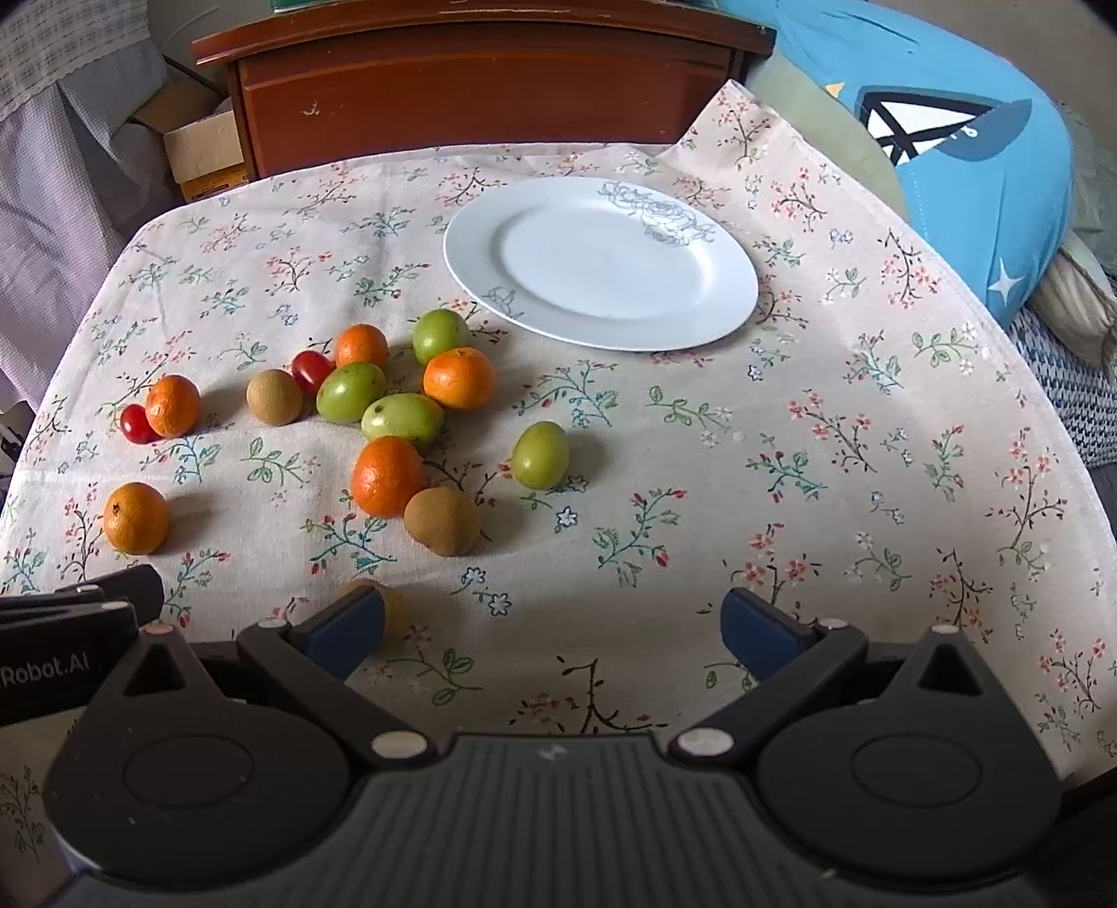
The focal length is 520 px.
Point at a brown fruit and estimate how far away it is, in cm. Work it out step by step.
Location: (440, 518)
Edges: (411, 497), (476, 541)
Apparent size = √((476 - 411)² + (541 - 497)²) = 78 px
Actual size ≈ 3.0 cm
Depth = focal length · actual size / apparent size = 520 · 3.0 / 78 = 20.0 cm
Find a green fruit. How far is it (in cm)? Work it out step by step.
Location: (541, 455)
Edges: (540, 422), (540, 489)
Apparent size = 489 - 422 = 67 px
Actual size ≈ 2.9 cm
Depth = focal length · actual size / apparent size = 520 · 2.9 / 67 = 22.5 cm
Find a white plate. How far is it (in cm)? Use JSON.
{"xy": [579, 260], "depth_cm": 32.0}
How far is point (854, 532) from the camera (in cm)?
22.0
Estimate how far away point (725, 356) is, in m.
0.278
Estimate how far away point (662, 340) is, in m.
0.268
